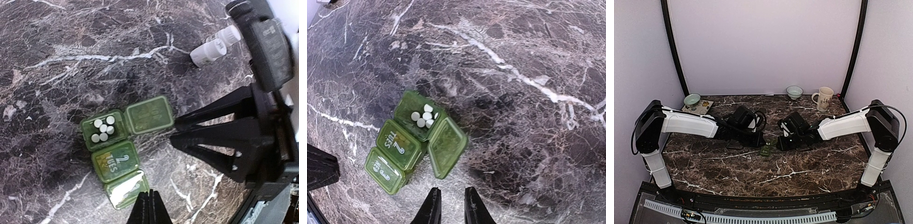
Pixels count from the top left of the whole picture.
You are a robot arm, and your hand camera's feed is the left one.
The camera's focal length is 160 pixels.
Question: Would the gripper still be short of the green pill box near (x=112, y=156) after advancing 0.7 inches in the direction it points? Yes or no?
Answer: Yes

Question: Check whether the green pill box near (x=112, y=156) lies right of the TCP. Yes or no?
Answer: No

